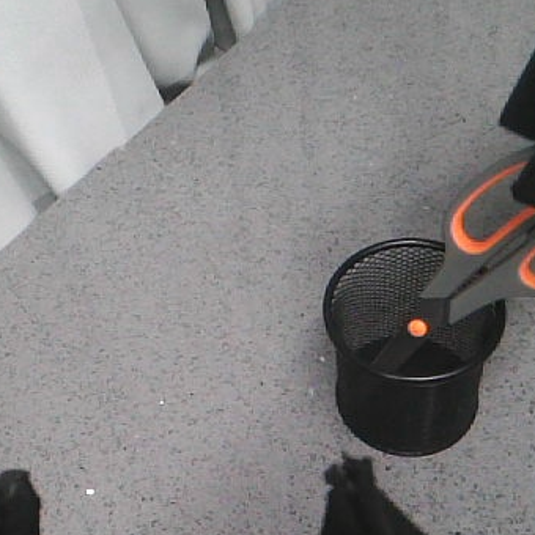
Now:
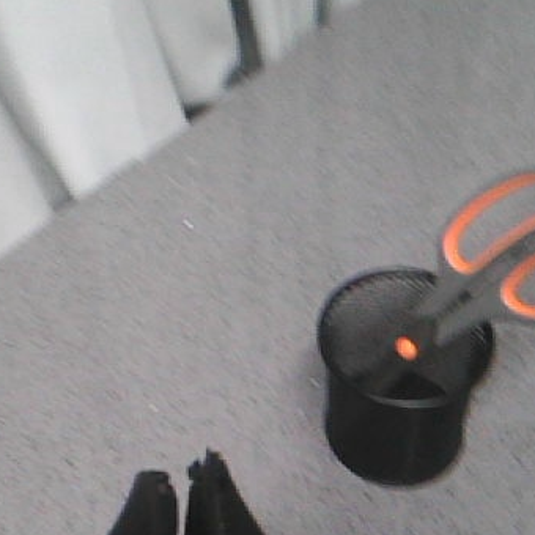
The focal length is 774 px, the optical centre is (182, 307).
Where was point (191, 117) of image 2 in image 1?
[169, 99]
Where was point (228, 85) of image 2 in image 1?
[204, 63]
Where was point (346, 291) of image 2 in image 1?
[350, 268]
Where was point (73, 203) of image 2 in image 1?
[57, 201]
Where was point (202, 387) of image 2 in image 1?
[208, 376]
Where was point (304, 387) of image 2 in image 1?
[312, 365]
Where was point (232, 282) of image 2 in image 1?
[227, 265]
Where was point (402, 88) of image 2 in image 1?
[379, 47]
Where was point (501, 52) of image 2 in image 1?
out of view
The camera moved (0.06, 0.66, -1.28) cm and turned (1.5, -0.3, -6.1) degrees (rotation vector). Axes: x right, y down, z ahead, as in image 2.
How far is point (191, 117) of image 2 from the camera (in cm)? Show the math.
Match in image 1: (169, 99)
Lens distortion: small
Without the rotation = (169, 99) rotated by (-1.5, 0.3, 6.1) degrees = (194, 121)
Shift in y = 121 - 117 = 4 px, too small to triangulate
Depth ≈ 73.0 cm
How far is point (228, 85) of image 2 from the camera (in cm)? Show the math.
Match in image 1: (204, 63)
Lens distortion: small
Without the rotation = (204, 63) rotated by (-1.5, 0.3, 6.1) degrees = (232, 89)
Shift in x = 232 - 228 = 4 px, too small to triangulate
Depth ≈ 75.2 cm
